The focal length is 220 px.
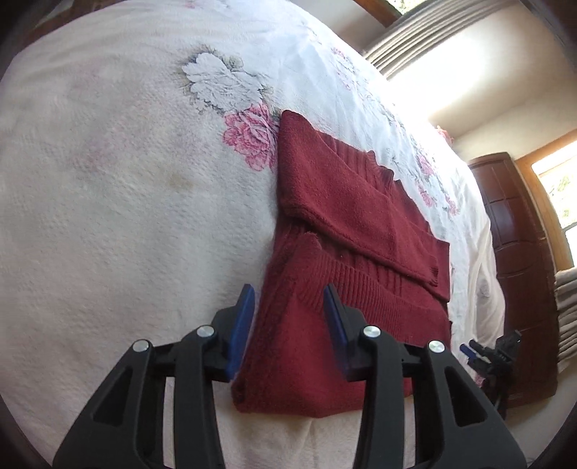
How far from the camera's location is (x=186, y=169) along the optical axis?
17.3 cm

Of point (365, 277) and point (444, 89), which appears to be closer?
point (365, 277)

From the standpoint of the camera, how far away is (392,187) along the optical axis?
1.392 feet

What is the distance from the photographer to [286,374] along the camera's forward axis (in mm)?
150

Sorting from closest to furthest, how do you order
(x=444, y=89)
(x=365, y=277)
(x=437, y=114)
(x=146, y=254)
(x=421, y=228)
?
(x=146, y=254) → (x=365, y=277) → (x=421, y=228) → (x=444, y=89) → (x=437, y=114)

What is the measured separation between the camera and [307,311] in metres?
0.190

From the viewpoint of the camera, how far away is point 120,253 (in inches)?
4.72

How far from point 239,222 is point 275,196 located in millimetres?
53

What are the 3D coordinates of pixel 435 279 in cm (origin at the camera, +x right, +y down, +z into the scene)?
(31.4, 8.9, 39.9)

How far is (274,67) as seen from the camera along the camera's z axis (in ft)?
1.183

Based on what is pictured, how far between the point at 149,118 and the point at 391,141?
657 millimetres

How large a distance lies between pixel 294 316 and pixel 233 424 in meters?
0.108

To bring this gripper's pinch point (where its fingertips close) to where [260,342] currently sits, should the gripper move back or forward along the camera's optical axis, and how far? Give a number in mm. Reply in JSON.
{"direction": "forward", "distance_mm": 25}

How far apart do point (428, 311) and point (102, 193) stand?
0.484 m

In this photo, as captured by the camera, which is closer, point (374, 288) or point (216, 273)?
point (216, 273)

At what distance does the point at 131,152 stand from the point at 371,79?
41.25 inches

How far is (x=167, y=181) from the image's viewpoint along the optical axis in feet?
0.523

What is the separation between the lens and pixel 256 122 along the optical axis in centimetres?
25.0

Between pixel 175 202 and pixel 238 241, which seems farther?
pixel 238 241

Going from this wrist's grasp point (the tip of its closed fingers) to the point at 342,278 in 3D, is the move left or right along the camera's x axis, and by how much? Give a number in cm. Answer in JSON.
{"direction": "right", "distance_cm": 5.5}

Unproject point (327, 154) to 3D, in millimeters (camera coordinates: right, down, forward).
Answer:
(54, -120, 302)

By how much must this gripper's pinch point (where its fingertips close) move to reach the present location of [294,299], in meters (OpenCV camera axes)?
(0.004, 0.018, 0.057)

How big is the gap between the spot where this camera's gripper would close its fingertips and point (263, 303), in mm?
51

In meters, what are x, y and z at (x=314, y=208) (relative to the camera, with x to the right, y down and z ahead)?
(0.026, -0.031, 0.229)

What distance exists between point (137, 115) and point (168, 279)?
0.528ft

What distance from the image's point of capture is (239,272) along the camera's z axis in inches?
6.83

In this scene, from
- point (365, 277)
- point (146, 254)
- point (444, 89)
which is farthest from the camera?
point (444, 89)
